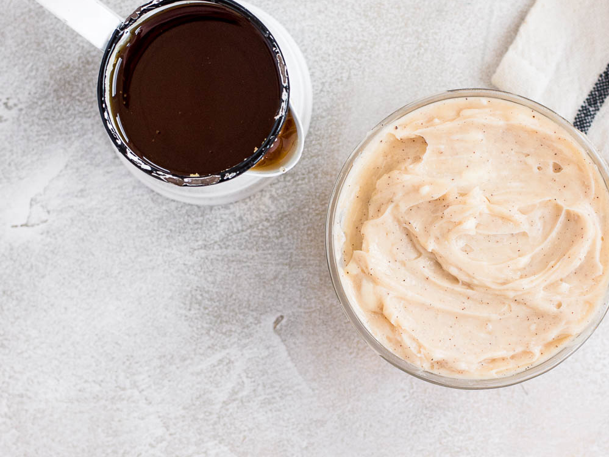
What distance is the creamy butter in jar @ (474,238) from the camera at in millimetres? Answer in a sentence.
That's 377 mm.

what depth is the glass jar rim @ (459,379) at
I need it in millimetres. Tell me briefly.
Looks like 378 mm.

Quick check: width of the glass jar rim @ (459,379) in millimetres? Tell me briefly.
Just about 100 mm.

